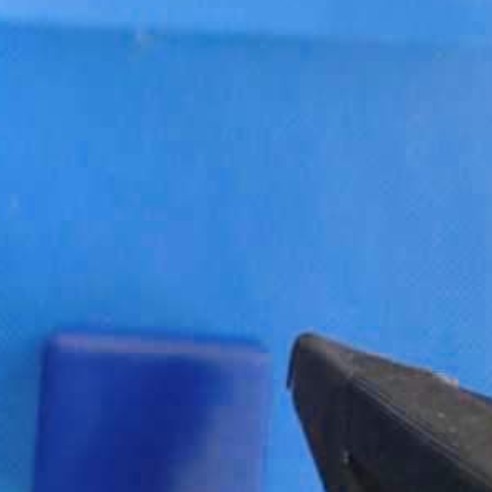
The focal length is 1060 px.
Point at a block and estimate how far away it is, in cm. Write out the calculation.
Location: (151, 444)
Endpoints: (36, 434), (266, 449)
Span in the image = √((266 - 36)² + (449 - 434)²) = 230 px
Actual span ≈ 4.0 cm
Distance from the camera = focal length · actual span / span in the image = 1060 · 4.0 / 230 = 18.4 cm
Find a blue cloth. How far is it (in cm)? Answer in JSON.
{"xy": [115, 178], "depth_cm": 22.4}
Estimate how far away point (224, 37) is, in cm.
22.6
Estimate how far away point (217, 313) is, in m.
0.224
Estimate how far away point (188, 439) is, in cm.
18.3
